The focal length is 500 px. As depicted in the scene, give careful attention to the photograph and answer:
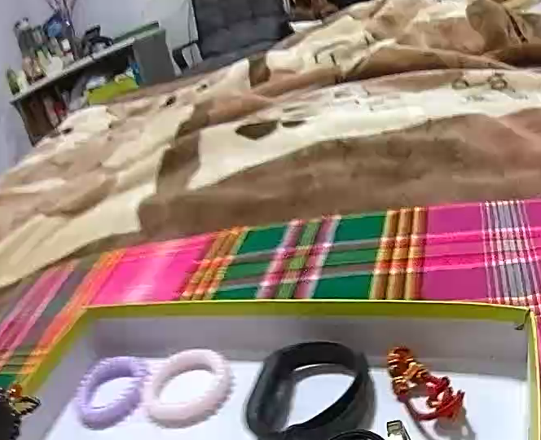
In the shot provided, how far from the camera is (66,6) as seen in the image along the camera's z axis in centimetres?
246.7

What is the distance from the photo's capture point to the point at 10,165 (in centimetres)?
222.8

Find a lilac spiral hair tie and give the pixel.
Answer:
(111, 389)

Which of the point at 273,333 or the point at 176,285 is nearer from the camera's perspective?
the point at 273,333

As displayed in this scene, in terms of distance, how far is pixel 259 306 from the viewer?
265 millimetres

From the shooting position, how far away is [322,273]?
32.7 centimetres

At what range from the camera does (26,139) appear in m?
2.383

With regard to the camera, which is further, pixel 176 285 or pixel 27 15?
pixel 27 15

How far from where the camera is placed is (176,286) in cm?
37.5

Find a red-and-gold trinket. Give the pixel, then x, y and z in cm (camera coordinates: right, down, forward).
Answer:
(424, 389), at (6.9, 7.7, 21.2)

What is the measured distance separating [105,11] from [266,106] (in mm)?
2039

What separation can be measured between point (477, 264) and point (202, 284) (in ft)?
0.631

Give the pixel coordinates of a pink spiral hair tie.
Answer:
(188, 388)

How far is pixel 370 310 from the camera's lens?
236 millimetres

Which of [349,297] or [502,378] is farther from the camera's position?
[349,297]

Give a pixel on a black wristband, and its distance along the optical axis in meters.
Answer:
[311,394], 0.234 meters

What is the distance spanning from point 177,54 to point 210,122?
172.0cm

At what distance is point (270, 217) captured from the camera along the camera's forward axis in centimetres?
57.6

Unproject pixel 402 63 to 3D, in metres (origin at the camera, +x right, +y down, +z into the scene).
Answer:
(0.250, -0.334, 0.985)

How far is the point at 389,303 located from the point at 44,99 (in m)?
2.641

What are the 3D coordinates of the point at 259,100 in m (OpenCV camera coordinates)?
(-0.030, -0.244, 1.009)
